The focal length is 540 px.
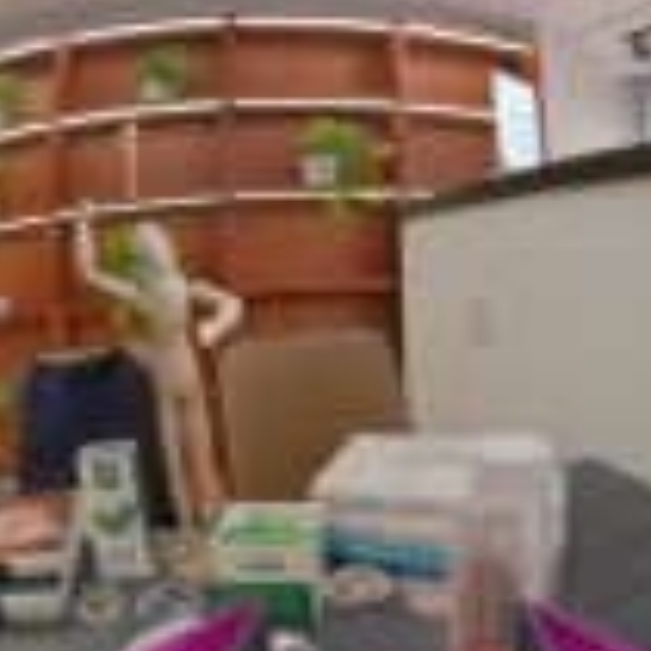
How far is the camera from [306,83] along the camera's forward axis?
2478mm

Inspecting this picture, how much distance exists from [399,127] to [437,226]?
140.5 cm

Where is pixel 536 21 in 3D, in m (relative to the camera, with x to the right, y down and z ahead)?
(1.063, -1.691, 2.429)

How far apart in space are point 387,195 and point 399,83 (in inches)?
21.99

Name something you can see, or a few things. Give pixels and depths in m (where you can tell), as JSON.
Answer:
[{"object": "green-and-white box", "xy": [269, 554], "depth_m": 0.396}, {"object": "clear plastic bottle", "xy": [499, 592]}, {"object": "white box", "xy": [406, 499], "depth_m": 0.461}]

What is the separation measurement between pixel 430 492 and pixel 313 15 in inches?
96.26

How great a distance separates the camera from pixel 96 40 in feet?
7.019

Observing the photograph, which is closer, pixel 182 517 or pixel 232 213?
pixel 182 517

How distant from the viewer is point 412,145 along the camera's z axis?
2590 millimetres

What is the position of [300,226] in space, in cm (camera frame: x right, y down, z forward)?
(-12.3, -47.0, 252.9)

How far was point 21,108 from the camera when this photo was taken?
2123mm

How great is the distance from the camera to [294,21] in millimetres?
2261

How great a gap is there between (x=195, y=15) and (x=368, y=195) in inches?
48.09

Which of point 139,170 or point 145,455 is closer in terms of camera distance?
point 145,455

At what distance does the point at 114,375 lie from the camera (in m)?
1.026

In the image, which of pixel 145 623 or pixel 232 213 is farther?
pixel 232 213

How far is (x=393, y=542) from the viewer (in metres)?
0.463

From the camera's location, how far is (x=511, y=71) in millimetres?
2644
